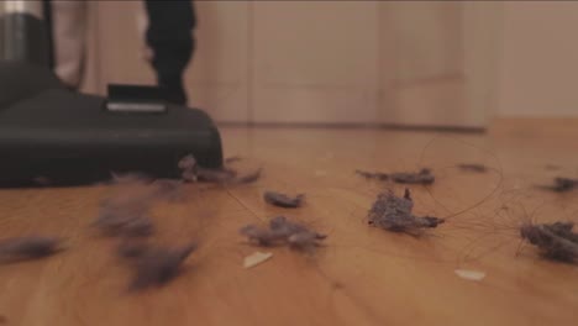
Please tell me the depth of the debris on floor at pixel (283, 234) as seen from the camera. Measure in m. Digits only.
0.422

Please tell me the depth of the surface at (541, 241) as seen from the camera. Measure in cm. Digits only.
41.2

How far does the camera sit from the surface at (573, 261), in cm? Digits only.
39.5

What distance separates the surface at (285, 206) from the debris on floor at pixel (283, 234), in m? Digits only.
0.089

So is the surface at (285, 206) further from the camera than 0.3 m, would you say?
Yes.

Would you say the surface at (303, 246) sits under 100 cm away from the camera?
Yes.

